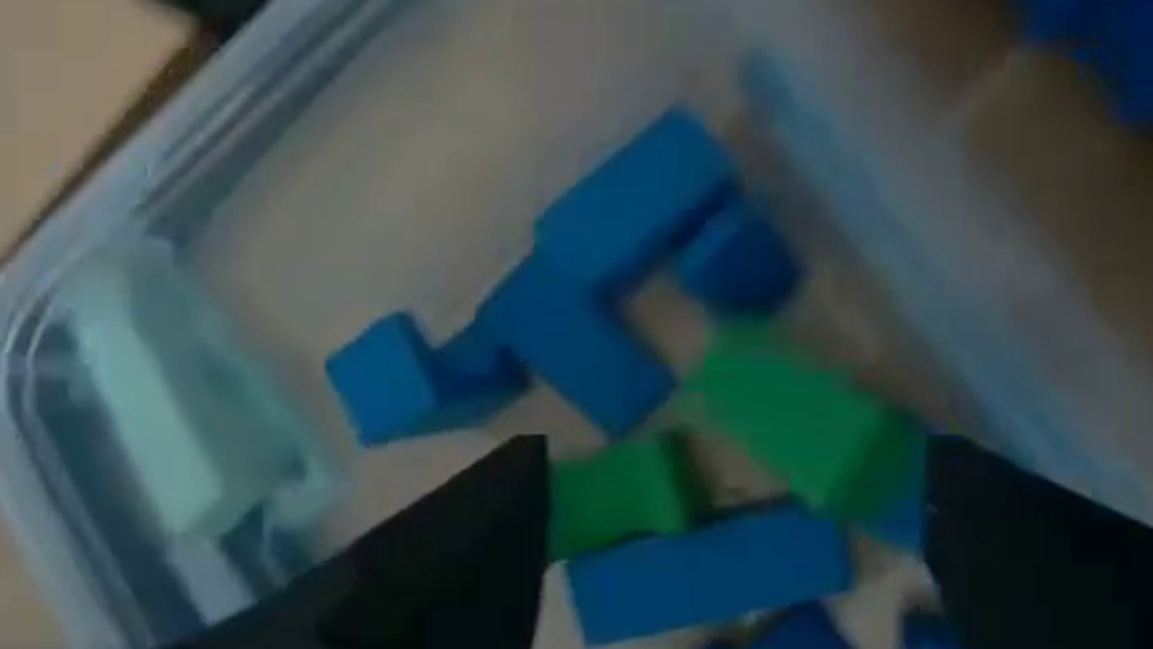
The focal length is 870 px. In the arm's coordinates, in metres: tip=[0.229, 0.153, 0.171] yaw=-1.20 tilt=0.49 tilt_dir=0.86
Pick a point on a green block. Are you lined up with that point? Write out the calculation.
Green block: pixel (819, 433)
Going straight down, the gripper lands at: (827, 431)
Gap right in the picture ≈ -0.003 m
Gap up in the picture ≈ -0.001 m
Picture right, in the arm's axes = (cos(yaw), sin(yaw)) = (cos(-1.20), sin(-1.20)) = (0.362, -0.932)
Picture up, in the arm's axes = (-sin(yaw), cos(yaw)) = (0.932, 0.362)
Move = gap right × picture right + gap up × picture up = -0.003 × (0.362, -0.932) + (-0.001) × (0.932, 0.362) = (-0.002, 0.002) m
Target = tip + move = (0.229, 0.153) + (-0.002, 0.002) = (0.227, 0.155) m
Length of the move = √((-0.002)² + 0.002²) = 0.003 m
Lined up (within 0.02 m)? 0.003 < 0.02, so yes
